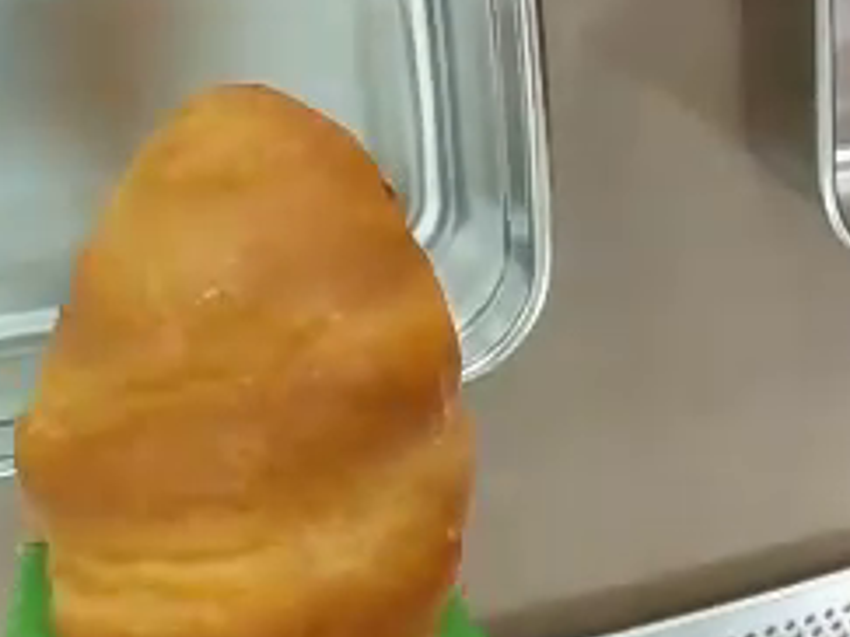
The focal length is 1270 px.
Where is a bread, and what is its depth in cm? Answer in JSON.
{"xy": [243, 432], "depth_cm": 11.0}
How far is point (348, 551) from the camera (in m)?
0.11
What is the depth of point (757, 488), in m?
0.38
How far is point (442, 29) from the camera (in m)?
0.29
